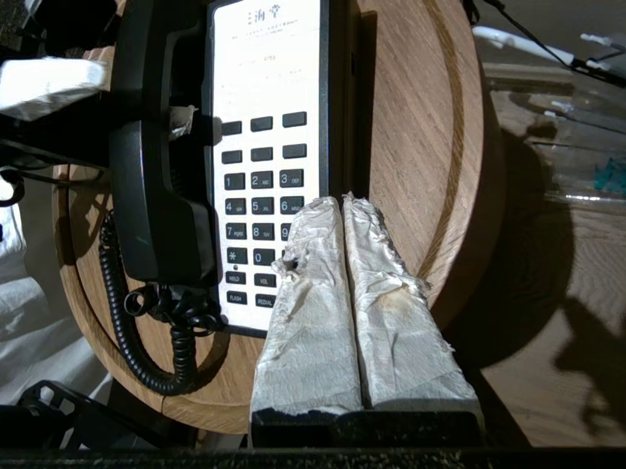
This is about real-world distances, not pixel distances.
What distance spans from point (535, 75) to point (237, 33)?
2.031 feet

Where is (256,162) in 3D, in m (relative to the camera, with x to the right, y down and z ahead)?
(-0.034, -0.043, 0.250)

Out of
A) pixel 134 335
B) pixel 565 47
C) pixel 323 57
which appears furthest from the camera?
pixel 565 47

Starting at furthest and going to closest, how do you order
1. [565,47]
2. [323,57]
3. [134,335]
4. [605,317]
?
1. [605,317]
2. [565,47]
3. [134,335]
4. [323,57]

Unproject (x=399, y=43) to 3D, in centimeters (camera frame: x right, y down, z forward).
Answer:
(5.3, -11.8, 26.0)

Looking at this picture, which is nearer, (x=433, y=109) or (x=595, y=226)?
(x=433, y=109)

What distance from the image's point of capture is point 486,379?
0.768m

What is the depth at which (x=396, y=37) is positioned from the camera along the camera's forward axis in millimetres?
261

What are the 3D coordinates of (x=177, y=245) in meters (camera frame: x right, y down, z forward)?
(-0.081, 0.006, 0.249)

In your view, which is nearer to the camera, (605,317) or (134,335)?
(134,335)

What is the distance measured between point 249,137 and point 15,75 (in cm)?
12.6

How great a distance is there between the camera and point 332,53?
0.747 ft

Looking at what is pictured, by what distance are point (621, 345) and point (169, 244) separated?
0.732 meters

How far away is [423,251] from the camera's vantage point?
0.800ft

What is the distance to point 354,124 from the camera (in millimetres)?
257

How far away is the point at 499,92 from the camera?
760mm

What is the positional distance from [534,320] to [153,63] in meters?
0.725

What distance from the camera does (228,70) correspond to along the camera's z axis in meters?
0.258

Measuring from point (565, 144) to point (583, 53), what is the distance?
13.9 centimetres

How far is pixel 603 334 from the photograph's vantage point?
26.70 inches

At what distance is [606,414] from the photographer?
0.677m

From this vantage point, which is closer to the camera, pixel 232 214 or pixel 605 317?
pixel 232 214

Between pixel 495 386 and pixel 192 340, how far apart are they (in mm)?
664
